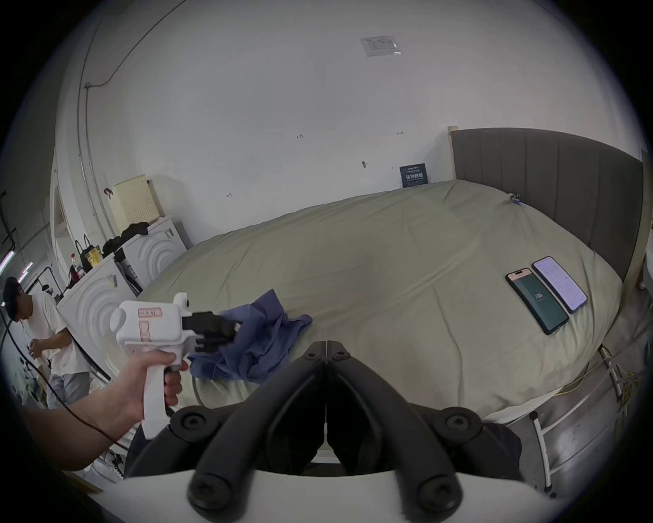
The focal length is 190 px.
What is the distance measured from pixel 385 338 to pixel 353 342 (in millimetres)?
54

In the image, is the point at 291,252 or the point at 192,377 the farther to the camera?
the point at 291,252

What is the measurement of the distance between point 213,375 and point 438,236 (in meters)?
0.63

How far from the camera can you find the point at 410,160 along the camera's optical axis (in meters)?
1.05

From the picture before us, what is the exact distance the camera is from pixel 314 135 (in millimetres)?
1033

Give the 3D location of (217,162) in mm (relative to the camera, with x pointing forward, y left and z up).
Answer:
(1148, 798, 729)

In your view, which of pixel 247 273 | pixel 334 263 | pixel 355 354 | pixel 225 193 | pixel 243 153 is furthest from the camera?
pixel 225 193

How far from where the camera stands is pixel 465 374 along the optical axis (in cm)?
19.2

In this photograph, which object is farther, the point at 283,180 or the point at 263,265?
the point at 283,180

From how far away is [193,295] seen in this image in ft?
1.97

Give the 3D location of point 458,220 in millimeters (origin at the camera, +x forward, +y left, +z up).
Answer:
(509, -414, 129)

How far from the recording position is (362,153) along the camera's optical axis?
1068 mm

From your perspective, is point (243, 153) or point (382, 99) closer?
point (382, 99)

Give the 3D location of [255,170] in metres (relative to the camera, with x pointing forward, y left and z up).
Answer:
(1.173, 0.491, 0.629)

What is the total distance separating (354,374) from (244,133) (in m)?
1.45

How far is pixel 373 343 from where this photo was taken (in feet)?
0.96

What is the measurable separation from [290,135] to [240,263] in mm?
877

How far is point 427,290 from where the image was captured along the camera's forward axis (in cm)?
34.7

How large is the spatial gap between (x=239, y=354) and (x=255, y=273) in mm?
358

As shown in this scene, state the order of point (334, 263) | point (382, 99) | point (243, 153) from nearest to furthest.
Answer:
1. point (334, 263)
2. point (382, 99)
3. point (243, 153)

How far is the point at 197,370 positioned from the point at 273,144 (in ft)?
4.14

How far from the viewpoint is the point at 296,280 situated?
50.8 centimetres

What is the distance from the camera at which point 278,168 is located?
3.815 ft
